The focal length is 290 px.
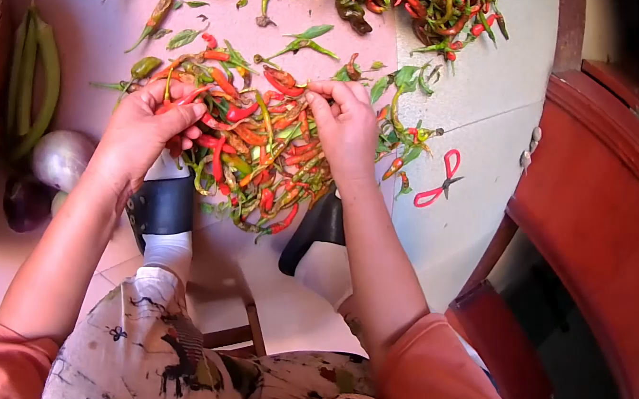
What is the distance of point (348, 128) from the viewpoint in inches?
12.07

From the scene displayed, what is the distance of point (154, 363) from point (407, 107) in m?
0.502

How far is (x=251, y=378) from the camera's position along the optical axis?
12.97 inches

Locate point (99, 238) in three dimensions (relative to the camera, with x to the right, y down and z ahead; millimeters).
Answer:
(-190, 31, 201)

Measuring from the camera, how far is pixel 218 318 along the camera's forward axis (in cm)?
65.5

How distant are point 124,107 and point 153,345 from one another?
0.201 meters

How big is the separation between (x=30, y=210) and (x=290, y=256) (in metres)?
0.451

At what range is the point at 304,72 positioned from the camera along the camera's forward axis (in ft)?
1.189

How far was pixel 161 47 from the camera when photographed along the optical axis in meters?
0.264

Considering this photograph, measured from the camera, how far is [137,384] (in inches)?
4.66

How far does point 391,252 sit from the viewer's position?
1.030ft

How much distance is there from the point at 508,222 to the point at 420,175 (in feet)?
2.695

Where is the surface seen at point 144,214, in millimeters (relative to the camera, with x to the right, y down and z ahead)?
(-221, 15, 324)

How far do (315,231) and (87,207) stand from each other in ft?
1.228

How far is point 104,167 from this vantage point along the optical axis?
19.0cm

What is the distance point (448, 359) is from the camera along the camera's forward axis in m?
0.225

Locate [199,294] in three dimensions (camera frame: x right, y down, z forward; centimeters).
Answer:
(-29.2, 23.1, 64.8)

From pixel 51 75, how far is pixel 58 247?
0.201 metres
